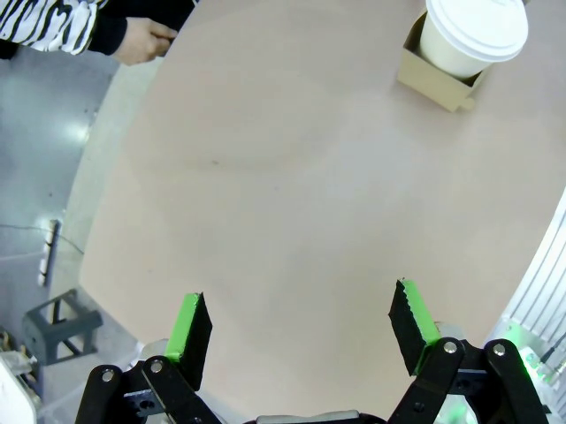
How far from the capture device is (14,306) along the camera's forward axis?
2.033m

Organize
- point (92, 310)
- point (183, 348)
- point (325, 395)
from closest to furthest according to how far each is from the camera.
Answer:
point (183, 348) < point (325, 395) < point (92, 310)

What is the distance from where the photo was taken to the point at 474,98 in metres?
0.336

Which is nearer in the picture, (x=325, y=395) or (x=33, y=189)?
(x=325, y=395)

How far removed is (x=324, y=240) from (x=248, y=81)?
23.7 cm

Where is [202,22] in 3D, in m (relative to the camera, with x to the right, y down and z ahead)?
(-0.126, -0.304, 0.427)

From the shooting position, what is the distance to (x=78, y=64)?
161.1cm

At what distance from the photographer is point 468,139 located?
342 millimetres

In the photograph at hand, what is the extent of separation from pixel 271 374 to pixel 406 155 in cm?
34.5

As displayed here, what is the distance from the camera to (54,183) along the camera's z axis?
67.32 inches

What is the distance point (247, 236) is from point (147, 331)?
0.247 metres

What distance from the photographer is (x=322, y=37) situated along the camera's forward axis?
1.253 feet

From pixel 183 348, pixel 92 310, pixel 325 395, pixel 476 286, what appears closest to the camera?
pixel 183 348

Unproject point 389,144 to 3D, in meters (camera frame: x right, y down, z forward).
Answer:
(0.129, -0.088, 0.368)

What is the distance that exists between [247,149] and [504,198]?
0.339 metres

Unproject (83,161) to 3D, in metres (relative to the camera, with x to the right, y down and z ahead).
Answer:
(-1.168, -0.326, 1.614)

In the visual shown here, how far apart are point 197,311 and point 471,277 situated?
1.157ft

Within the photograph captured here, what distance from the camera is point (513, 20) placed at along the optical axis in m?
0.169

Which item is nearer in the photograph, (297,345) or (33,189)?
(297,345)

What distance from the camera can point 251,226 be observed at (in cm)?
41.8

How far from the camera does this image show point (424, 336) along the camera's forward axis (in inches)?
3.74

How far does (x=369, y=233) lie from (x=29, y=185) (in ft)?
7.949
